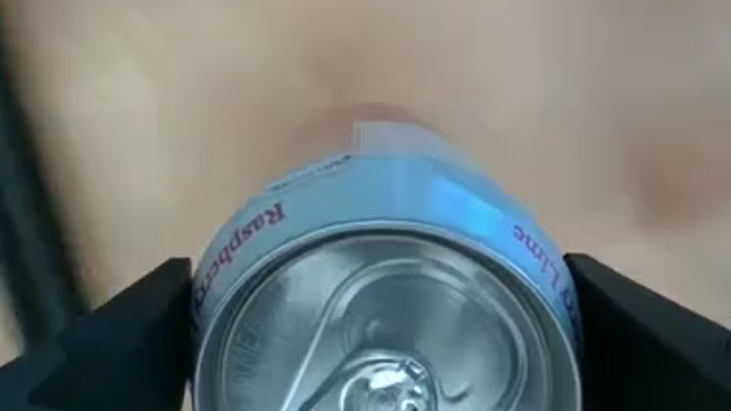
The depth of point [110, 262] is 0.21m.
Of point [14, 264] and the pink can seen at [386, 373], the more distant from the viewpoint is point [14, 264].
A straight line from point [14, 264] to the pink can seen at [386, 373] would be 0.16m long.
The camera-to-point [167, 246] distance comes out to 0.21m.
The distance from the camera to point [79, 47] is 0.19m.
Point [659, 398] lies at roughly 0.07m from the camera.
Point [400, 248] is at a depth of 0.08m.
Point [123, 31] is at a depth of 0.19m.
